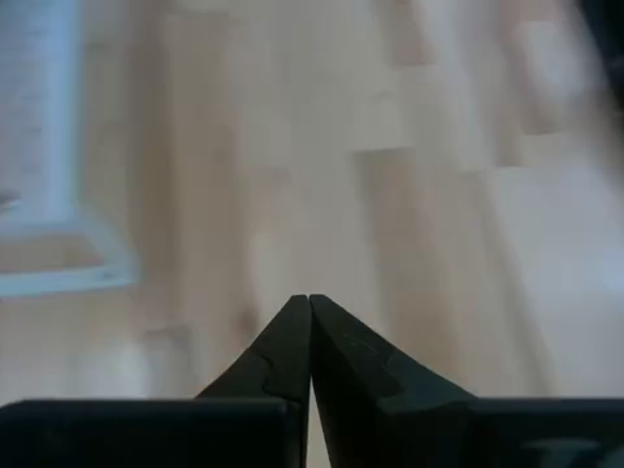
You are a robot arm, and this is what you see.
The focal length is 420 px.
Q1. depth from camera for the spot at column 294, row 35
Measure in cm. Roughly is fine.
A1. around 36 centimetres

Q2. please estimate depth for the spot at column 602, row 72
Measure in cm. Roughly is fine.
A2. around 40 centimetres

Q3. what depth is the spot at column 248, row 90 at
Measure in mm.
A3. around 336 millimetres

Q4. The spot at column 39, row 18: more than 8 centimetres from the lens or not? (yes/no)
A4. yes

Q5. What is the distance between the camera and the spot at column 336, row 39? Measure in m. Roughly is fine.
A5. around 0.36 metres

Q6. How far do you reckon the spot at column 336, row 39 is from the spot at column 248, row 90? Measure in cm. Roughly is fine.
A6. around 9 centimetres

